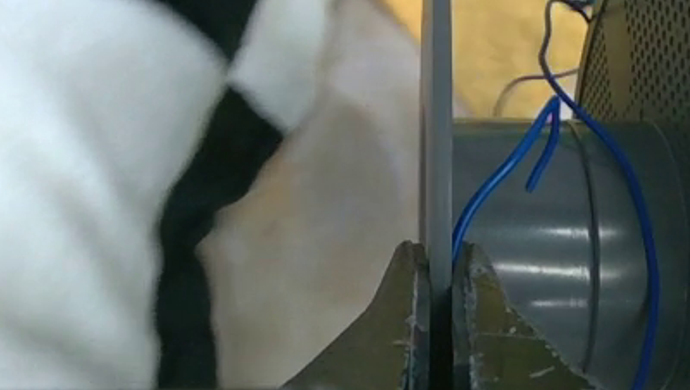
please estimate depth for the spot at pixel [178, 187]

~269 mm

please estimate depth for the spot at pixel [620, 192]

~178 mm

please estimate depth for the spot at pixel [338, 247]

~348 mm

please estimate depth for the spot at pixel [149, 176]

~241 mm

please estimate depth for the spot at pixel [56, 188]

~209 mm

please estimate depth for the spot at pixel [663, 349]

~173 mm

